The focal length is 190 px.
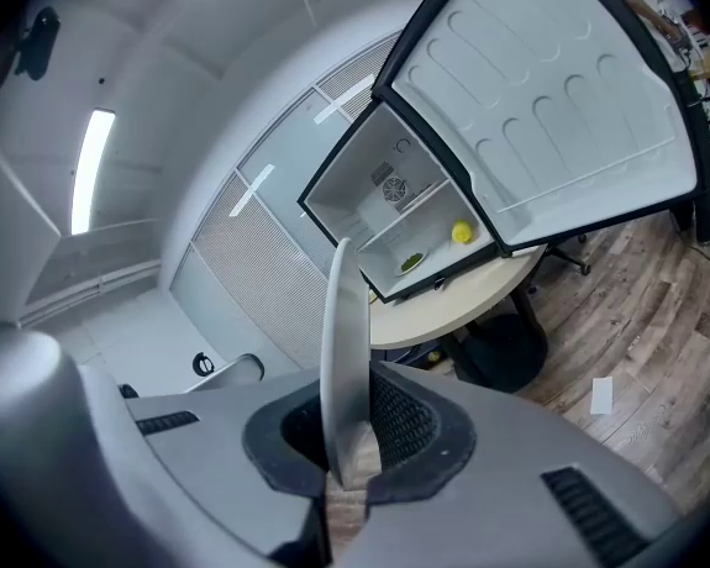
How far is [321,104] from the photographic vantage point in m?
1.229

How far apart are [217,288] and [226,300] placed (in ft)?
0.618

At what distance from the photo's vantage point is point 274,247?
5.623 feet

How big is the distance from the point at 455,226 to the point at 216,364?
10.610 ft

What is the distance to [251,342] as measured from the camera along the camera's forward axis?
2164 millimetres

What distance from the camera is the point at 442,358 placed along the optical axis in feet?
3.860

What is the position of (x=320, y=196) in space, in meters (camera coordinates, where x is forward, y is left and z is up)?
(0.573, 0.116, 0.286)

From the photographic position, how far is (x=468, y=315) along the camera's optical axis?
13.49 inches

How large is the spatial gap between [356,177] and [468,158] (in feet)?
1.470

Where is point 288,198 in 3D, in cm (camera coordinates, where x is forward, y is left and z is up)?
(155.2, 61.3, 77.4)

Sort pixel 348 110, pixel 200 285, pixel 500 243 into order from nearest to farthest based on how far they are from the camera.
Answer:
pixel 500 243, pixel 348 110, pixel 200 285

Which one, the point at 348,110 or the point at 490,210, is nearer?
the point at 490,210

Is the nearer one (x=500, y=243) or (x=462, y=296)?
(x=500, y=243)

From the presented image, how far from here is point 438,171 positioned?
49.3 centimetres

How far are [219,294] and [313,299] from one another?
129.5 cm

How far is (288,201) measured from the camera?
1562 millimetres

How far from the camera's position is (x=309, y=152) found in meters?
1.390

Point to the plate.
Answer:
[345, 351]
